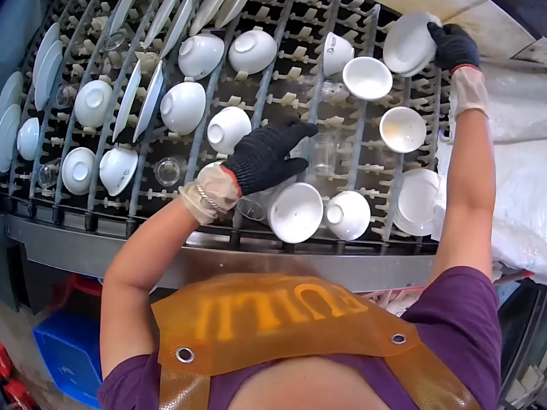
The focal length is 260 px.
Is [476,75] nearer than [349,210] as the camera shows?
Yes

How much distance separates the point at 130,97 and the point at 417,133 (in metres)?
0.535

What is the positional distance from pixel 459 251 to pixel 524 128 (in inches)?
20.79

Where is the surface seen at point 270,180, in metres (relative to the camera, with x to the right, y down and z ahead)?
(-0.004, -0.032, 0.341)

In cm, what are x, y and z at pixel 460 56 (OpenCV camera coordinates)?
(25.8, -23.0, 26.4)

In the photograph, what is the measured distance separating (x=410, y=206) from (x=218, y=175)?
1.334ft

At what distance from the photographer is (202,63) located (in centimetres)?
41.7

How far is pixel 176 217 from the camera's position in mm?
300

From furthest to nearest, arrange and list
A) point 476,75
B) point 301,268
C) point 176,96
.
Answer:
1. point 301,268
2. point 176,96
3. point 476,75

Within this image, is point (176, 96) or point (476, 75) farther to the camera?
point (176, 96)

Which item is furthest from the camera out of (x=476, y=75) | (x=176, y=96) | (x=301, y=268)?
(x=301, y=268)

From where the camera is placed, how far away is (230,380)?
0.163m

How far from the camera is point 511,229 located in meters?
0.364

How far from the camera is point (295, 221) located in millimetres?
454

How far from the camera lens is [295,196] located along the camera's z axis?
0.484 metres

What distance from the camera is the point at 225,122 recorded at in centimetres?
42.4

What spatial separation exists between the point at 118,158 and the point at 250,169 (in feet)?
0.920

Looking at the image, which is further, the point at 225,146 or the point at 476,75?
the point at 225,146

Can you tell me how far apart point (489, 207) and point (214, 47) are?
532 mm

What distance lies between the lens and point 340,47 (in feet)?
1.352

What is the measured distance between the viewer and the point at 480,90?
0.837ft

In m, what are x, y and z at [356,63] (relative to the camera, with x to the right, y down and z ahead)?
(0.141, -0.270, 0.420)

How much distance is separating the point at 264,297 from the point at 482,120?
1.214ft
